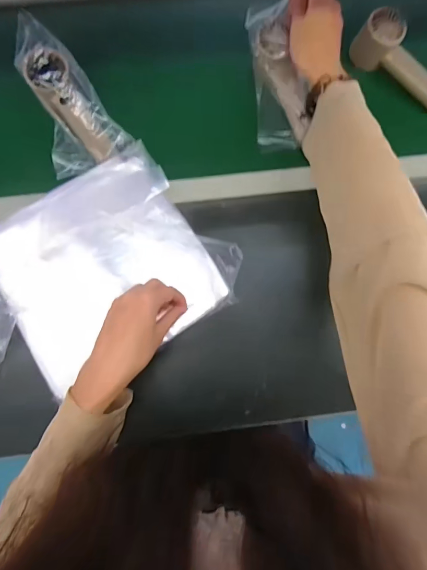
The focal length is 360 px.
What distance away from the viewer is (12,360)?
1.562 feet

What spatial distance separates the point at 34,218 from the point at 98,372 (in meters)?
0.22

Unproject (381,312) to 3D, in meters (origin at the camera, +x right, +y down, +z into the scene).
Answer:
(0.149, 0.024, 0.317)

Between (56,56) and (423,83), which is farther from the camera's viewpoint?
(423,83)

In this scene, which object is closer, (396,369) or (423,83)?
(396,369)

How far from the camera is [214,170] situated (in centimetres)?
51.1

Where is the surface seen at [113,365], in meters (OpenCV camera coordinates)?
(-0.100, 0.080, 0.364)

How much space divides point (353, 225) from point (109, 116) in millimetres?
344

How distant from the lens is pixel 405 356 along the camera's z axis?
0.28 meters

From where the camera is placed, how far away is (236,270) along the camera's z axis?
478 mm

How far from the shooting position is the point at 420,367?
266 millimetres

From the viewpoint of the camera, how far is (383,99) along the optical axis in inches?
32.88

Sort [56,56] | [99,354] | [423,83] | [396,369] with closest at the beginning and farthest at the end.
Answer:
[396,369]
[99,354]
[56,56]
[423,83]

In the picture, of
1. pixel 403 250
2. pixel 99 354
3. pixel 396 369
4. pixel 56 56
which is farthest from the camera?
pixel 56 56

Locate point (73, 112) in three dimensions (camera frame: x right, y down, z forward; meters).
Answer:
(-0.183, -0.226, 0.464)

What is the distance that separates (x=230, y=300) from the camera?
1.542 feet

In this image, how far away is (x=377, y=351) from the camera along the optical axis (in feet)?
1.02

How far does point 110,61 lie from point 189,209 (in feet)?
0.72

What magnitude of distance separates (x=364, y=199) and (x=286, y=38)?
0.820 ft

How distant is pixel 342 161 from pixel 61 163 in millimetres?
363

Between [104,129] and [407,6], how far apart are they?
0.72m

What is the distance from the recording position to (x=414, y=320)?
0.29m
